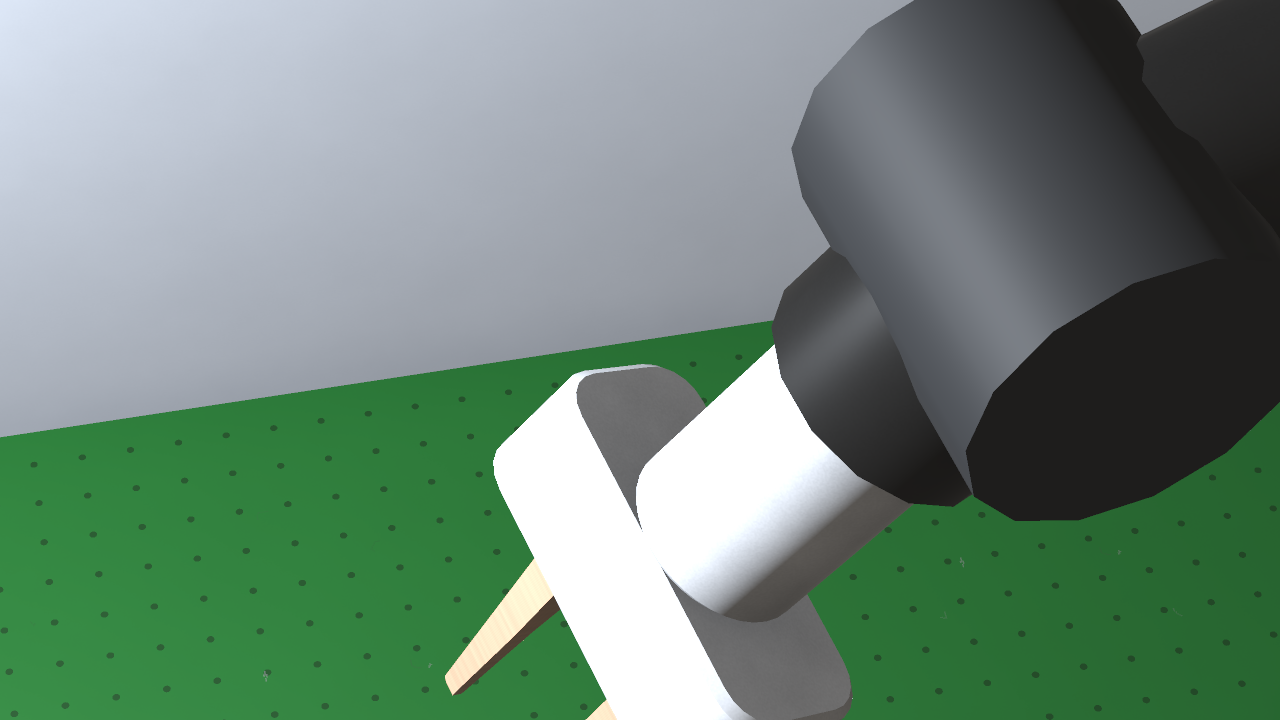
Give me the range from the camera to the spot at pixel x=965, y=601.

Around 1.47 m.

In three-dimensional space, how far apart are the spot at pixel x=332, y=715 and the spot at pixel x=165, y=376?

Around 0.18 m.

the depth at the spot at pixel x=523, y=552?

Around 1.48 m.

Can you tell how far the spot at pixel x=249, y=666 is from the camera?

Around 1.45 m.

